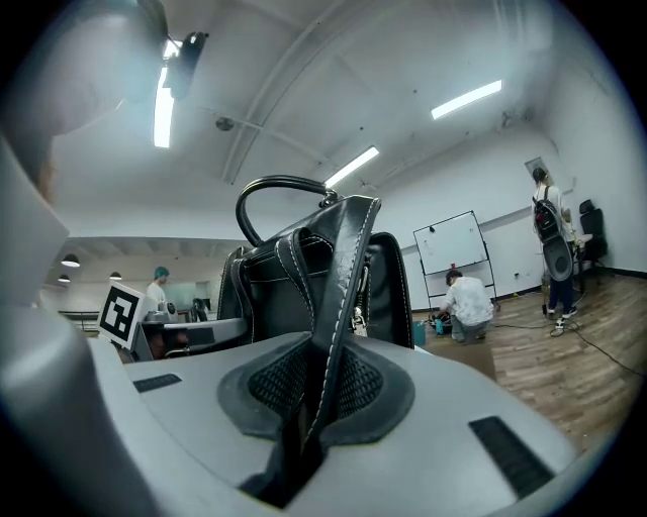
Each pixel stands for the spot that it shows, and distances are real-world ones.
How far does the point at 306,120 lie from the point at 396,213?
2.606 metres

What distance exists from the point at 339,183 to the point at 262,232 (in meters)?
2.114

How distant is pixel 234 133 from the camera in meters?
1.850

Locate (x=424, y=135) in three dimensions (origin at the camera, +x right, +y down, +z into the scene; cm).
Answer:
(193.3, -230.2, 214.9)

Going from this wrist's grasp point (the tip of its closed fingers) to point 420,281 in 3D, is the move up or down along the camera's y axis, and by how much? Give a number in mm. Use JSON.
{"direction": "down", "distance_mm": 496}

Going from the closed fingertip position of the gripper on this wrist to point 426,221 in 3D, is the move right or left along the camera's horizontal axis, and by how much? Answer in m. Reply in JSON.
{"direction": "right", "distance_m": 2.154}

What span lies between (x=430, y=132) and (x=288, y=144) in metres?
2.673

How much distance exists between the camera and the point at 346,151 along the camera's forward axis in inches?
104.26

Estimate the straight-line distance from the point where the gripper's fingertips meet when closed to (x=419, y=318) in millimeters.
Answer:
3454

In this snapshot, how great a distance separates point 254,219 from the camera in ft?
10.182

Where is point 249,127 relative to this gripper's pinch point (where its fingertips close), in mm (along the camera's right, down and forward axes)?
(-1121, -2020, 1687)

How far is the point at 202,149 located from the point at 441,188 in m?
4.555

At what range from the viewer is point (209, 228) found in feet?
7.981

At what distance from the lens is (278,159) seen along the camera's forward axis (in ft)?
8.511

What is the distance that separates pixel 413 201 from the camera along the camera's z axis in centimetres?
292.9

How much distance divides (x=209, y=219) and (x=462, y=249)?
471.5cm

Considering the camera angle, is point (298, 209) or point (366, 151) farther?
point (298, 209)

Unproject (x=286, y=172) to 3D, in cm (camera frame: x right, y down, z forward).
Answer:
(-77.6, -179.4, 298.1)

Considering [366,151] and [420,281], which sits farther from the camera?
[420,281]

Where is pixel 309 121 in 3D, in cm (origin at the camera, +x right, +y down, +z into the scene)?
(-20.6, -212.2, 194.7)

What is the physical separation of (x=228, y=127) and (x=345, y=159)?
2.261 metres

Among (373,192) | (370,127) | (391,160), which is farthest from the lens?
(373,192)

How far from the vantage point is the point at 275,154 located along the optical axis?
2487 mm

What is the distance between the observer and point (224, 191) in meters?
2.668

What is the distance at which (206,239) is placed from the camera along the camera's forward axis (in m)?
2.417

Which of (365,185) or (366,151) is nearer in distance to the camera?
(366,151)

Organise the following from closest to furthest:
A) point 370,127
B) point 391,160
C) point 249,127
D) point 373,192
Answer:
1. point 249,127
2. point 370,127
3. point 391,160
4. point 373,192
